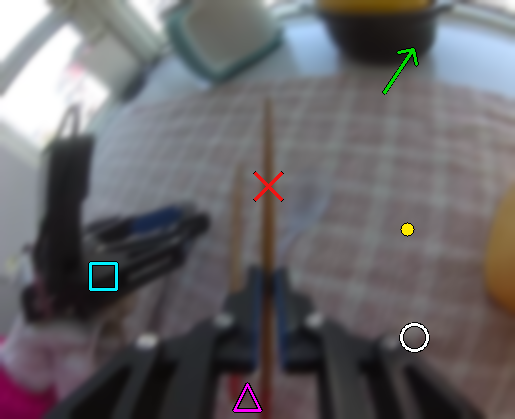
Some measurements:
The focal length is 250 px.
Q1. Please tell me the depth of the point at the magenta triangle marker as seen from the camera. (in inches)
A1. About 5.9 inches

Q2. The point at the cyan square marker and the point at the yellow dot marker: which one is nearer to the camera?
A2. The point at the cyan square marker

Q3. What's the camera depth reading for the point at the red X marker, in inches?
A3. About 5.7 inches

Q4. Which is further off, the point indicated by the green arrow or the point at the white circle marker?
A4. The point indicated by the green arrow

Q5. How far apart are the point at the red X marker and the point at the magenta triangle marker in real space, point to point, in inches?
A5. About 6.3 inches

